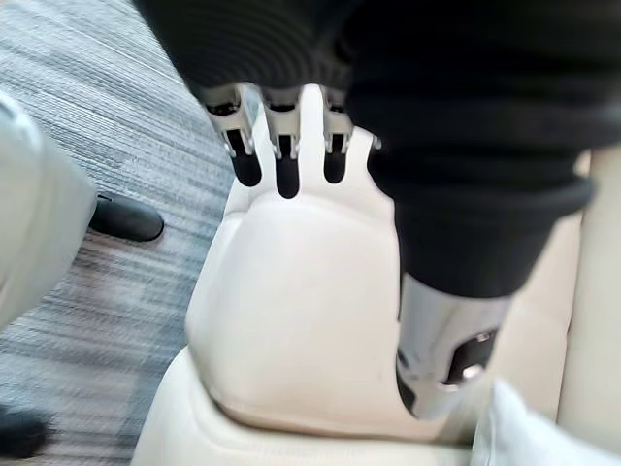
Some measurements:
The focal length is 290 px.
Prompt: In terms of depth, which comes first from the camera: pixel (x=198, y=120) or pixel (x=495, y=317)? Tell me briefly.
Response: Pixel (x=495, y=317), I think.

Prompt: What distance separates pixel (x=110, y=157) from pixel (x=86, y=70)? Tell me briefly.
Response: Around 0.157m, point to point.

Prompt: What is the depth value of pixel (x=135, y=416)? Tell me briefly.
Response: 0.517m.

Prompt: I need to know which is nearer the camera, pixel (x=86, y=70) or pixel (x=23, y=451). Answer in a sentence.
Response: Pretty sure it's pixel (x=23, y=451).

